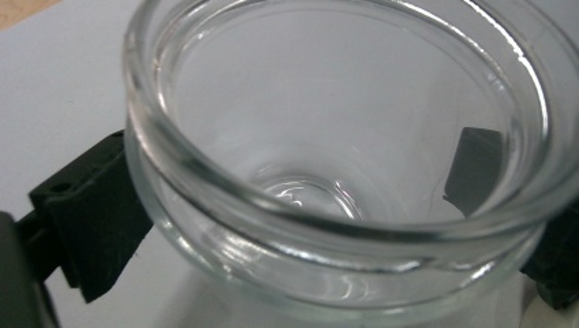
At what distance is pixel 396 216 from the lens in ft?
0.457

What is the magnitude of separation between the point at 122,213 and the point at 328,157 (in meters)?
0.114

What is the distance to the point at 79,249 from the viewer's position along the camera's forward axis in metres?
0.059

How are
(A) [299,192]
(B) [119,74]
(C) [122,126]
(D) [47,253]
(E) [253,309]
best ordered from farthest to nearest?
(B) [119,74] → (C) [122,126] → (A) [299,192] → (E) [253,309] → (D) [47,253]

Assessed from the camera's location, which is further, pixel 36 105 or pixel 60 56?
pixel 60 56

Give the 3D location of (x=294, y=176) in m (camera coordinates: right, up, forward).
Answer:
(0.002, -0.006, 0.149)

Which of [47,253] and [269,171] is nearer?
[47,253]

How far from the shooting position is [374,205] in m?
0.141

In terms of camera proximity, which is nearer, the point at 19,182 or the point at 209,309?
the point at 209,309

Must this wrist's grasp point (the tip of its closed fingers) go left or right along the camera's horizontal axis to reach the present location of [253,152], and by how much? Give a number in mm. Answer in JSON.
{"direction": "left", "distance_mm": 25}

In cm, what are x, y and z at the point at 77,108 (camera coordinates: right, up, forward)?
(-12.2, 3.2, 16.9)

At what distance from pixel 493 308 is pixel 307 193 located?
91mm

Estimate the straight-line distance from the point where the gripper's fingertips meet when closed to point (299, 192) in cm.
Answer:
3.7

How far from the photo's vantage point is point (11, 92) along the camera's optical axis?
171mm

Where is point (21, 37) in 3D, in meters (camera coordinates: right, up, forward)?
(-0.178, 0.084, 0.196)

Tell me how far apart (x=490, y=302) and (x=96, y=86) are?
0.771 feet

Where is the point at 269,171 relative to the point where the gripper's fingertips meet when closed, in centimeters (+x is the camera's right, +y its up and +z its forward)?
(-1.5, -0.8, 4.5)

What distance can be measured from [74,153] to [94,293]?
120mm

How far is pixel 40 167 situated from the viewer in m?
0.147

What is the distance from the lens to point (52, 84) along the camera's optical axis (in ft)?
0.580

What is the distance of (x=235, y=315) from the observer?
117mm

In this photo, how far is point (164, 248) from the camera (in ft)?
0.430

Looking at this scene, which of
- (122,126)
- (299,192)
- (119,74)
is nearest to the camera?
(299,192)

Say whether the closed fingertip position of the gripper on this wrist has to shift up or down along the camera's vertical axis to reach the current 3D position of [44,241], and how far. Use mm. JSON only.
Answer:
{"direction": "down", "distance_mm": 19}

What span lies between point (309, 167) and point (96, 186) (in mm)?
108

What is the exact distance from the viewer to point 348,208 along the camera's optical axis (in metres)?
0.135
